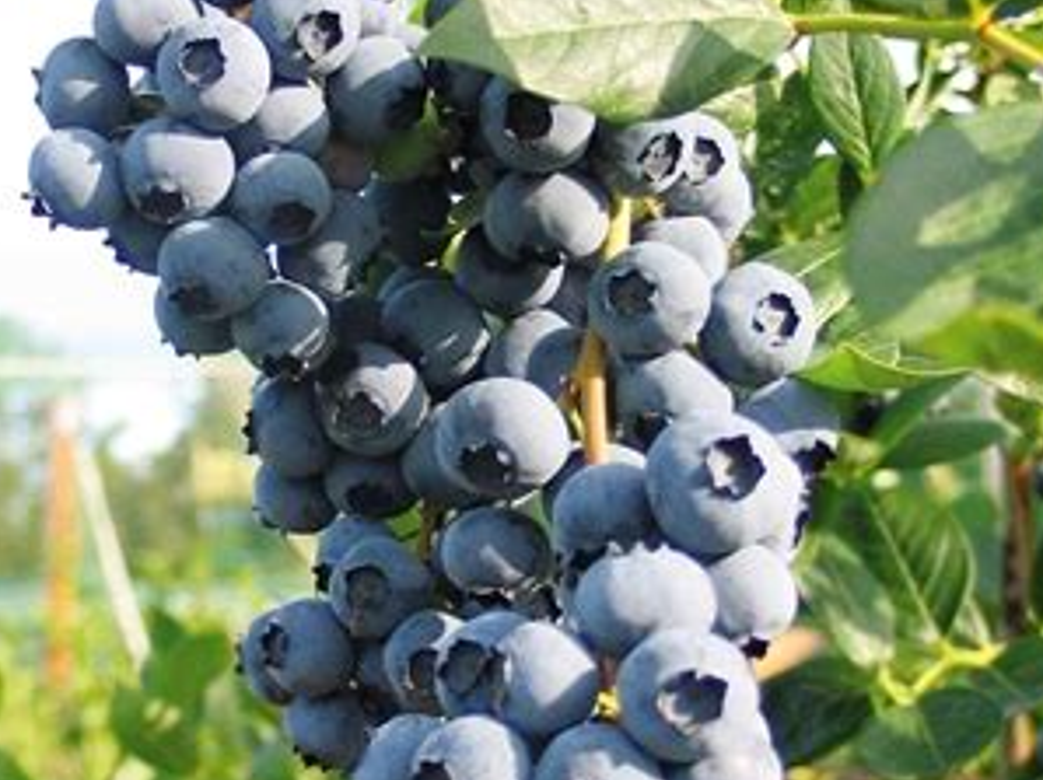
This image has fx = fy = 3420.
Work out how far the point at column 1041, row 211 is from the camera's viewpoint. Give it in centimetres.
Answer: 35.7
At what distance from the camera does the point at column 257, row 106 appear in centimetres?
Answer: 40.7
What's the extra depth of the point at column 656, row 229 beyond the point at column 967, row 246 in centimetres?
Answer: 6.3
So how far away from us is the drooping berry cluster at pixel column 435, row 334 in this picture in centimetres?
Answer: 42.1
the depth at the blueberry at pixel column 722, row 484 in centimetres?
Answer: 38.2
